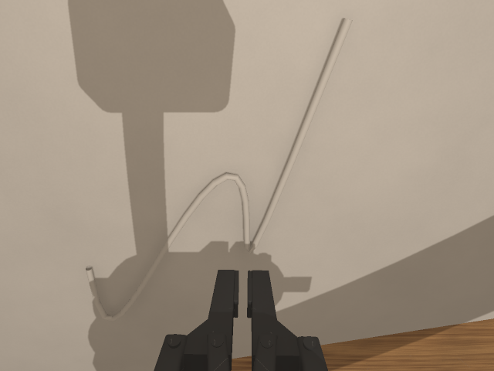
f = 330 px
By how much, and which way, is the point at (x=123, y=205) off to the side of the gripper (cm)? A rough figure will do.
=> left: 6 cm
I want to know the distance between the gripper fingertips and the point at (x=252, y=113). Report lengths in cm. A rough figure will do.
=> around 7 cm
right shift needed to reach the point at (x=205, y=5)?
=> no
